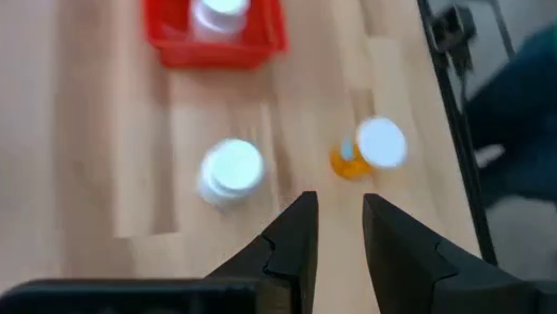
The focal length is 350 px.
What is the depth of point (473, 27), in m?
0.416
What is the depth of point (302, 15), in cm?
38.5
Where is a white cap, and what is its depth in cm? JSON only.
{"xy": [380, 138], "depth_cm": 29.9}
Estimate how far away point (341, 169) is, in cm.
33.4
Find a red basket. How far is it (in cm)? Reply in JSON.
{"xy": [184, 52], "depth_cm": 28.2}
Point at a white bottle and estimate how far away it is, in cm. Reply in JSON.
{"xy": [219, 2], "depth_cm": 26.3}
